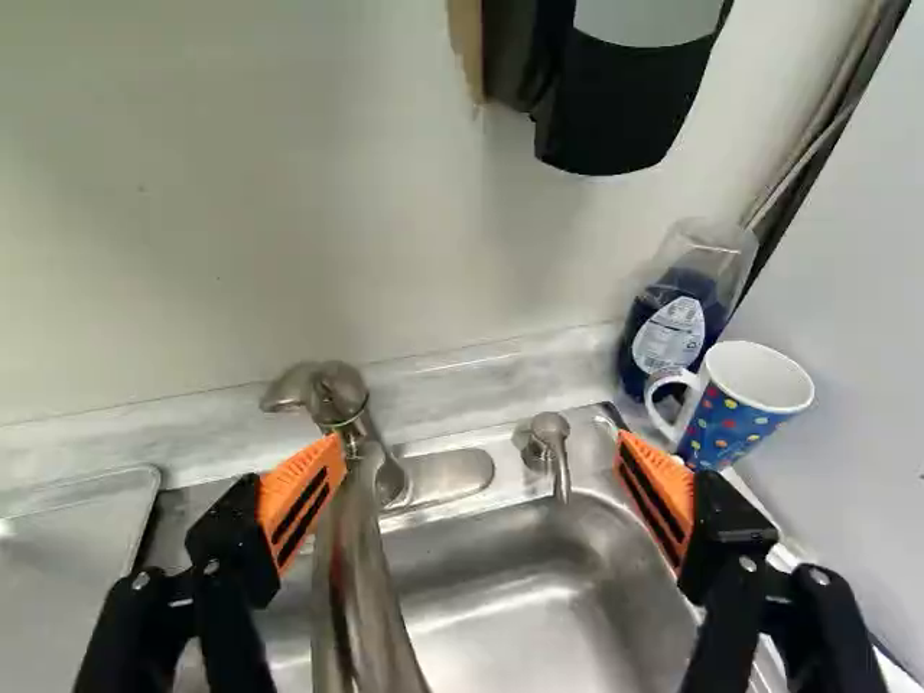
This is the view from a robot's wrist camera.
position of the faucet wrt camera, x right, y down, z forward, units meters? -> (0.070, 0.087, 0.370)
Give the 3D coordinates of the blue patterned cup relative to the camera origin, in meters, with the axis convention x right, y down, z forward. -> (0.249, 0.026, 0.312)
Give me the signed offset of the bottle from the camera along each of the axes x right, y down, z forward, in meters. -> (0.202, -0.081, 0.311)
